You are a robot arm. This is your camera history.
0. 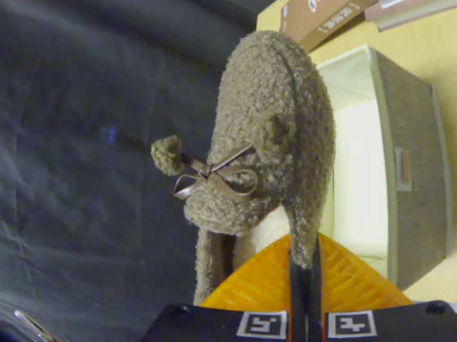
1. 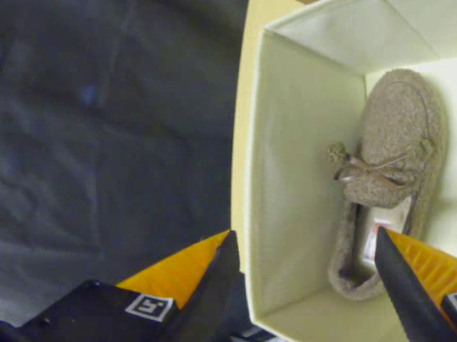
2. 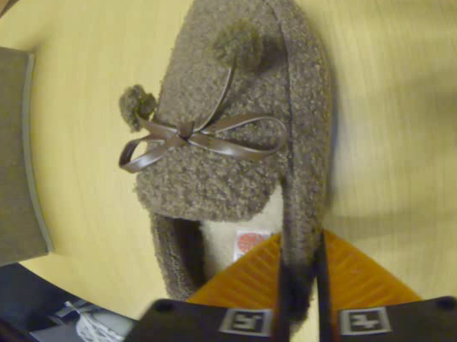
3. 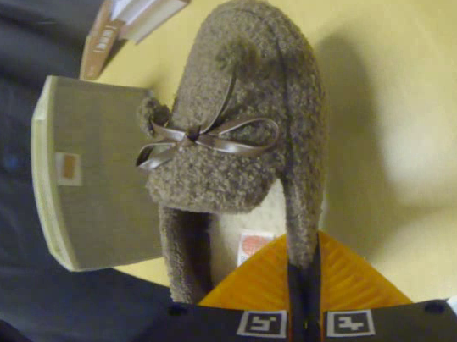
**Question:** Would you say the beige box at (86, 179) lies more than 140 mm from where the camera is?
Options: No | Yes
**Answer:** Yes

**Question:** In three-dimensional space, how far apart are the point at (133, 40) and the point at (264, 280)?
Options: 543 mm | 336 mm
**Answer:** 543 mm

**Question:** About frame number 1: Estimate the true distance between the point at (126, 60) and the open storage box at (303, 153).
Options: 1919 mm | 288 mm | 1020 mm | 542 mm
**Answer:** 542 mm

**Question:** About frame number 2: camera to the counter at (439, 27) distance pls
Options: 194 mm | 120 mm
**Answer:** 120 mm

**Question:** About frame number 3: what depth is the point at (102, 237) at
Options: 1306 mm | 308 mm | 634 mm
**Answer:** 308 mm

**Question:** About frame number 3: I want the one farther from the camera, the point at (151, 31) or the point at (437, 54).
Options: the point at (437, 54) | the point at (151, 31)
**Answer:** the point at (151, 31)

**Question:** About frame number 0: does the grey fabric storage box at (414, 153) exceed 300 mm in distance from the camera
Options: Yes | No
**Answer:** No

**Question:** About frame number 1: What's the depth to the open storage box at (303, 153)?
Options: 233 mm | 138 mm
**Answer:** 233 mm

